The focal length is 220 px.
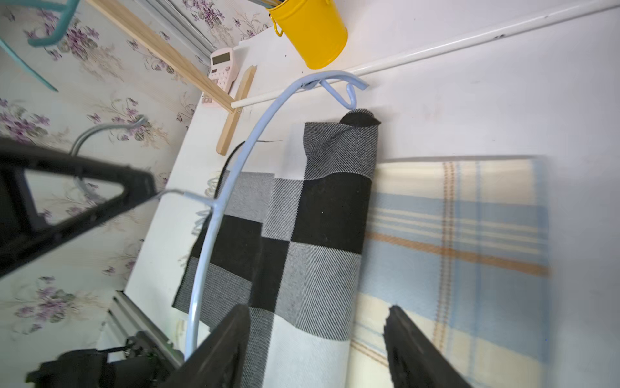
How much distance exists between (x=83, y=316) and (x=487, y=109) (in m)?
0.89

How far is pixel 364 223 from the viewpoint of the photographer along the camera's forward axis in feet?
0.76

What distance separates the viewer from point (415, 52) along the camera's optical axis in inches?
11.47

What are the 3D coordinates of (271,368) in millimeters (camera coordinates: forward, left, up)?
(223, 42, -168)

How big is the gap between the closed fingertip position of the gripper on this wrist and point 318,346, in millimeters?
135

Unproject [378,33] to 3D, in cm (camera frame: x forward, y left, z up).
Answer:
(34.9, -10.7, 23.9)

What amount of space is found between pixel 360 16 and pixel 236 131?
0.33 meters

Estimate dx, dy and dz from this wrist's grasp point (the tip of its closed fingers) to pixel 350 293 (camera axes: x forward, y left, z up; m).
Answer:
(0.117, -0.037, -0.040)

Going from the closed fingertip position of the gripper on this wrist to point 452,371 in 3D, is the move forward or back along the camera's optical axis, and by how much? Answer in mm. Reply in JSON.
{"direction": "back", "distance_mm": 35}

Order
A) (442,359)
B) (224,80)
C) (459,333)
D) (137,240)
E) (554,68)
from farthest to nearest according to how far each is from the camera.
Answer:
(137,240) → (224,80) → (554,68) → (459,333) → (442,359)

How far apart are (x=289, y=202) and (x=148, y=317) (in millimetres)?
430

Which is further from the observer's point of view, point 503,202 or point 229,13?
point 229,13

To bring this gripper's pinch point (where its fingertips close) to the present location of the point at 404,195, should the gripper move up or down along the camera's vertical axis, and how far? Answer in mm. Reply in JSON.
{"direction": "up", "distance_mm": 48}

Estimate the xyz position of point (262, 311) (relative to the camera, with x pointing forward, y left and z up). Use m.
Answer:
(0.255, 0.059, -0.129)

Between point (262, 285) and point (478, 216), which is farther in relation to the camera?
point (262, 285)

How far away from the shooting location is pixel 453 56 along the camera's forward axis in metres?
0.27

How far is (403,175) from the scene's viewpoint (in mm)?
237

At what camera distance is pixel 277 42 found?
52.8 cm

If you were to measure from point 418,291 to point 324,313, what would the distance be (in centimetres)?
8.8

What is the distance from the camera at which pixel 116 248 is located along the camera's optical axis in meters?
0.58

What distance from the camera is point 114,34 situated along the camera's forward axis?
56.3cm

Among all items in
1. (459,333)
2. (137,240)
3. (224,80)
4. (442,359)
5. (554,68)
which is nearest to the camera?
(442,359)

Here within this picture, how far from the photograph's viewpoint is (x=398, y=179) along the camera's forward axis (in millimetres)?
238

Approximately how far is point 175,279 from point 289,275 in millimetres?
332

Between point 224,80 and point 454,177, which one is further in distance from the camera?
point 224,80

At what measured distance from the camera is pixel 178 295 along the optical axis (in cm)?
35.9

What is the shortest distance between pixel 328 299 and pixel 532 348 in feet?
0.49
